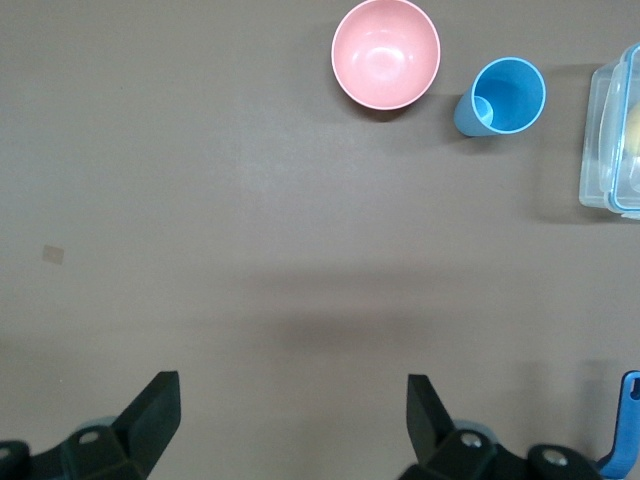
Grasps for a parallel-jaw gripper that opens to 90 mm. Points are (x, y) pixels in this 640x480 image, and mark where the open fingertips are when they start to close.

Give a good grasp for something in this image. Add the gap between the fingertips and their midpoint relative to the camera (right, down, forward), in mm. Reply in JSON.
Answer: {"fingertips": [[481, 67], [517, 134]], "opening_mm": 90, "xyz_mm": [209, -166, 454]}

